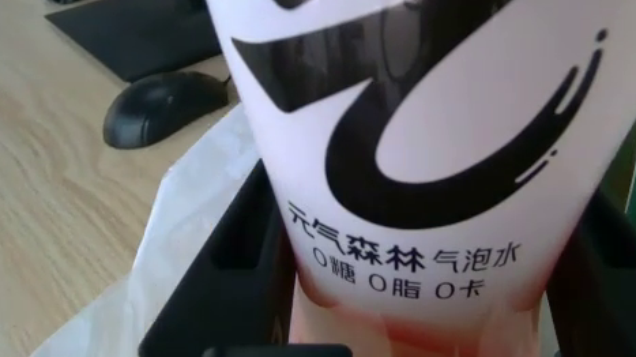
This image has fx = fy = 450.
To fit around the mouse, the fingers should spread 45 mm.
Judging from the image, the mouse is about 83 mm long.
